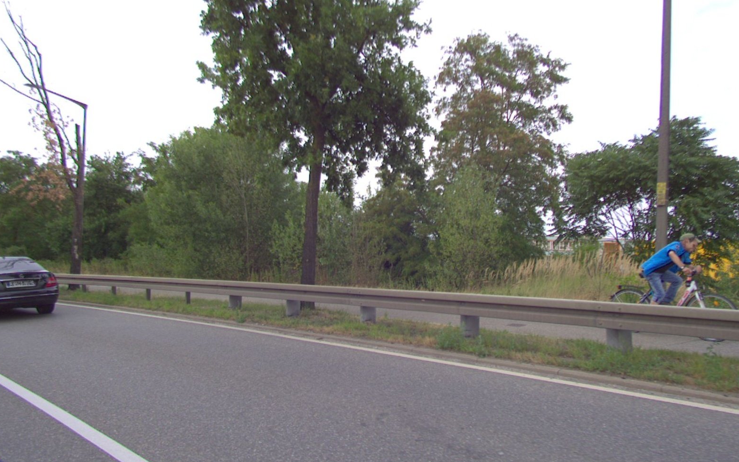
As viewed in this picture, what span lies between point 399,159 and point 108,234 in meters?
36.8

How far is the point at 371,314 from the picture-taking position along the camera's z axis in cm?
764

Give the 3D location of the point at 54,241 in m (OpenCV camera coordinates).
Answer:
(-25.61, 0.88, 39.38)

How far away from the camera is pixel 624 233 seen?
580 inches

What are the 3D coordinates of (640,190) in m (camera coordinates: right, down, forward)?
(7.90, -1.13, 13.59)

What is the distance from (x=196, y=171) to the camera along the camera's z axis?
19.9 metres

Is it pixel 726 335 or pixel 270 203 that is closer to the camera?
pixel 726 335

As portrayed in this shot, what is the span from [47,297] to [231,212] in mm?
10875

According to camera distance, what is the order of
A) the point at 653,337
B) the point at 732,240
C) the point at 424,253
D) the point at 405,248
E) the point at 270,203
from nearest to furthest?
the point at 653,337, the point at 732,240, the point at 270,203, the point at 424,253, the point at 405,248

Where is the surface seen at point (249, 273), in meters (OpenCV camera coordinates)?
(-4.92, 1.69, 19.53)

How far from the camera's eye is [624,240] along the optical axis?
14739 millimetres

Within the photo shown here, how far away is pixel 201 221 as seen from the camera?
1931cm

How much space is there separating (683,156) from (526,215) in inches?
415

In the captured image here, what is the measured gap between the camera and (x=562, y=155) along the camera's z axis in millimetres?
25542

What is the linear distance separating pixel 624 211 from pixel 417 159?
31.7ft

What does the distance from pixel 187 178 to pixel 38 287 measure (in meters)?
11.1

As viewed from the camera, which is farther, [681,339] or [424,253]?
[424,253]

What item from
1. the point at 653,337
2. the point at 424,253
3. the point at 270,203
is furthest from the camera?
the point at 424,253

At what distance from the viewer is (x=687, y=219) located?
12.5 meters

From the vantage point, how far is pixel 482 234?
52.9ft

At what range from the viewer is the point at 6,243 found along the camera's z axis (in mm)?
45075

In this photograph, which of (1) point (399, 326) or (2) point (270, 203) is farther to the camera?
(2) point (270, 203)

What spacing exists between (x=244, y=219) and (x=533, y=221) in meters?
14.2
